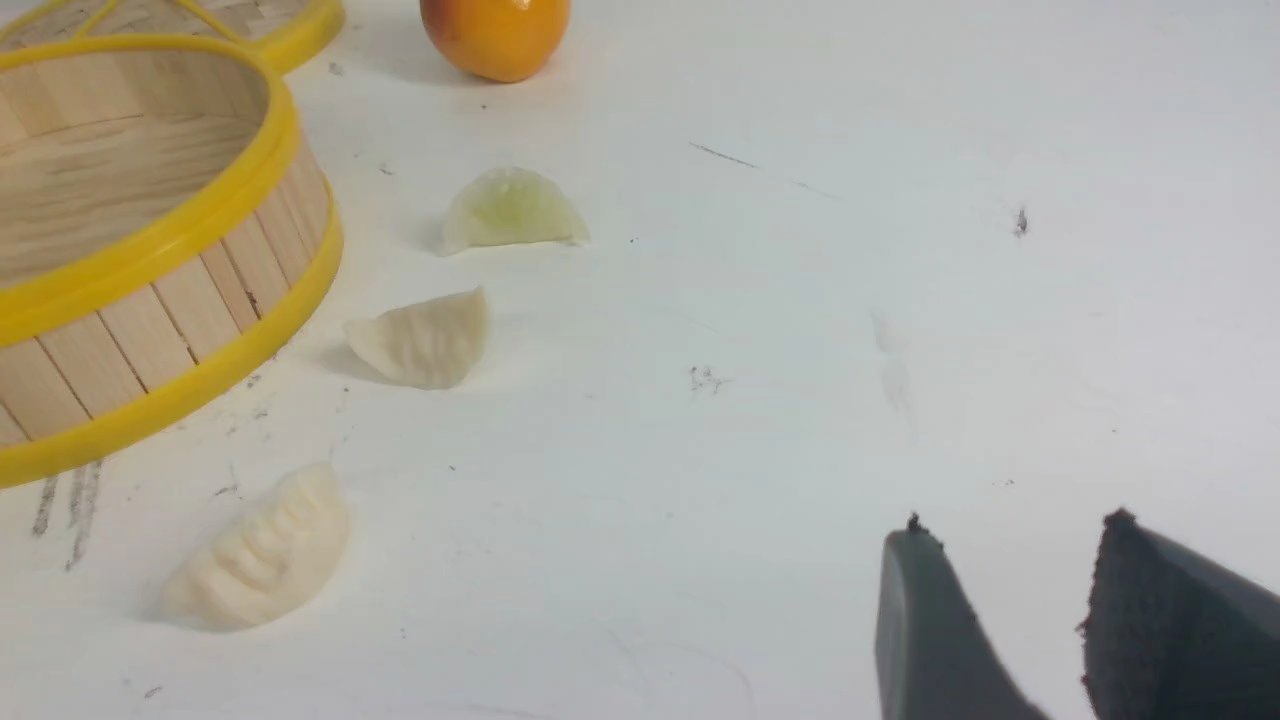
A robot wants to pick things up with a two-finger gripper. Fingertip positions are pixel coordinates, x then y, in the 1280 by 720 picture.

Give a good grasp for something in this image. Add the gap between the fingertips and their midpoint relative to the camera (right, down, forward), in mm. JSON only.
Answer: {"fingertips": [[333, 347], [510, 363]], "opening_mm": 69, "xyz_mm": [-86, -8, 327]}

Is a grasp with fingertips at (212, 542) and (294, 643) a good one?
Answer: Yes

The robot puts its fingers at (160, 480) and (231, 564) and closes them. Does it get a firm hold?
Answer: No

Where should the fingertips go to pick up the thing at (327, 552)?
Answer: [[270, 456], [319, 634]]

